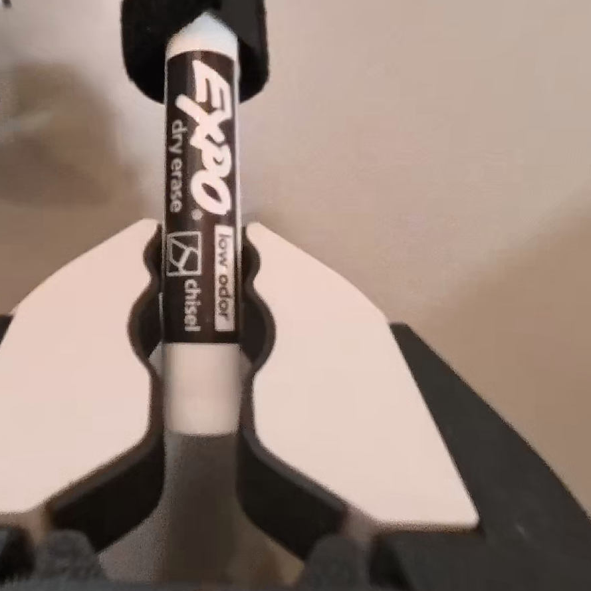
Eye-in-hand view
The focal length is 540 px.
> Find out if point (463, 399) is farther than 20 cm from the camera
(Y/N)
N.
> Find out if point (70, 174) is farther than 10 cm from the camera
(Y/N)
Y.
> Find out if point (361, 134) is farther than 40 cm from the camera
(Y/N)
N.
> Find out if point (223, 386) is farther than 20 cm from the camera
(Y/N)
N.
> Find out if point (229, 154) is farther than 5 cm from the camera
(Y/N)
Y.
